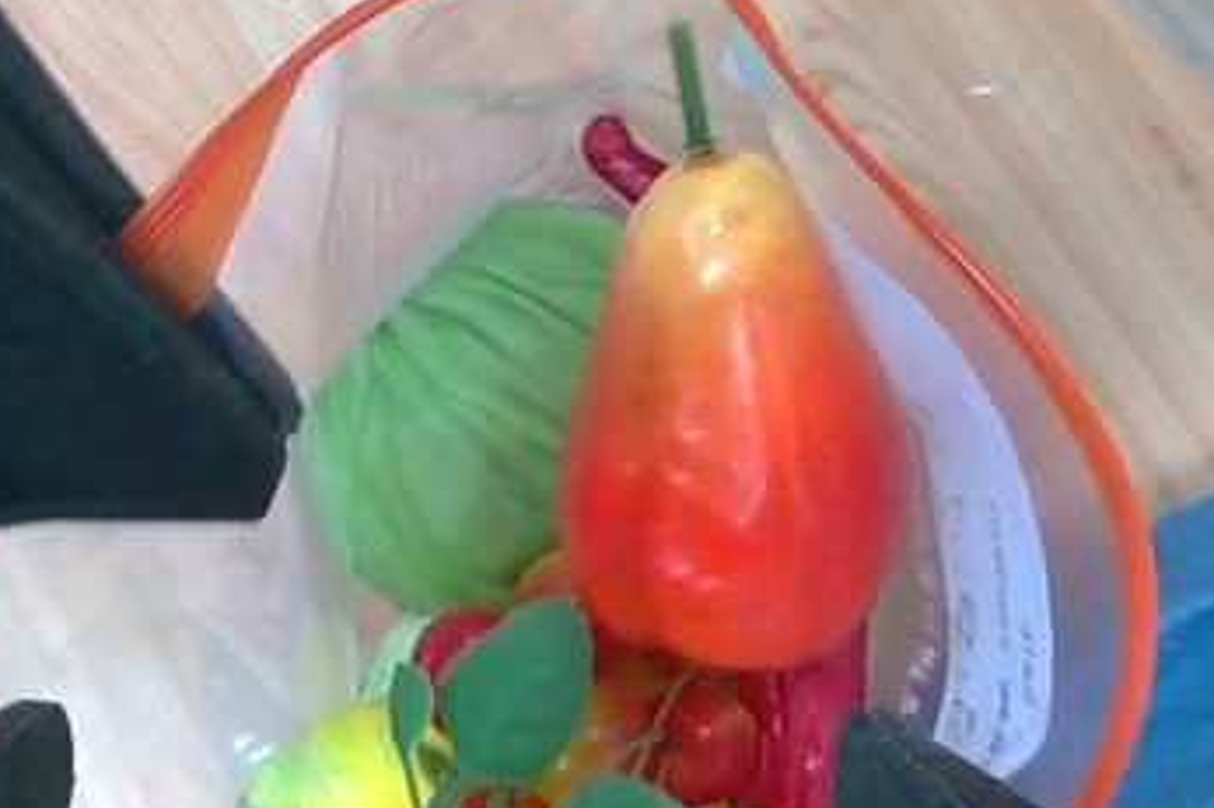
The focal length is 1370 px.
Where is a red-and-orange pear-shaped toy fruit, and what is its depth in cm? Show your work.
Pixel: (736, 459)
Edges: (602, 322), (893, 399)
Apparent size = sqrt((893 - 602)**2 + (399 - 322)**2) = 301 px
True size ~ 4.6 cm
Distance = focal length * true size / apparent size = 1370 * 4.6 / 301 = 20.9 cm
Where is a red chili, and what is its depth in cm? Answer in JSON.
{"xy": [799, 704], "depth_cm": 24.3}
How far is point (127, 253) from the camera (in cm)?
14.2
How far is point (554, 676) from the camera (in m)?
0.215
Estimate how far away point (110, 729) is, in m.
0.403
